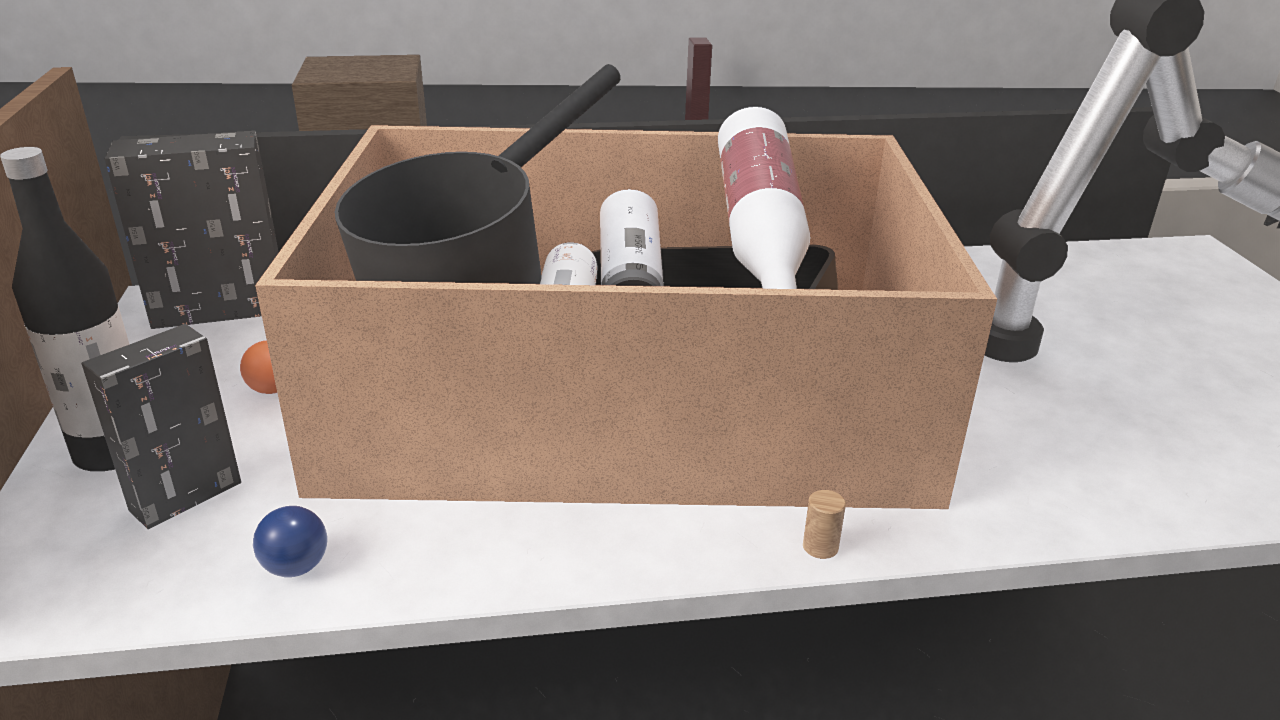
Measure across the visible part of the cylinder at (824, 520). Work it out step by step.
True span ≈ 6.0 cm
Opposite edges: (819, 558), (829, 490)
Span in pixels = √((829 - 819)² + (558 - 490)²) = 69 px
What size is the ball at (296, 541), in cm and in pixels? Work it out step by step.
True span ≈ 5.6 cm
Opposite edges: (253, 541), (326, 541)
Span in pixels = 326 - 253 = 73 px
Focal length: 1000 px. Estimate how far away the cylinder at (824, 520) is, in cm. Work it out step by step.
Distance from the camera = focal length × true span / span in pixels = 1000 × 6.0 / 69 = 87.0 cm
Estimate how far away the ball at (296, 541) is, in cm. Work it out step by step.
Distance from the camera = focal length × true span / span in pixels = 1000 × 5.6 / 73 = 76.7 cm
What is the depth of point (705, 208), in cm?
118.8
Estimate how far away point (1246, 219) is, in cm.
190.5
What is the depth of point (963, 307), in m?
0.815
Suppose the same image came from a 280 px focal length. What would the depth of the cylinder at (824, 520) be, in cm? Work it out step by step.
Distance from the camera = focal length × true span / span in pixels = 280 × 6.0 / 69 = 24.3 cm
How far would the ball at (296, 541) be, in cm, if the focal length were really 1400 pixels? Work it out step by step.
Distance from the camera = focal length × true span / span in pixels = 1400 × 5.6 / 73 = 107.4 cm
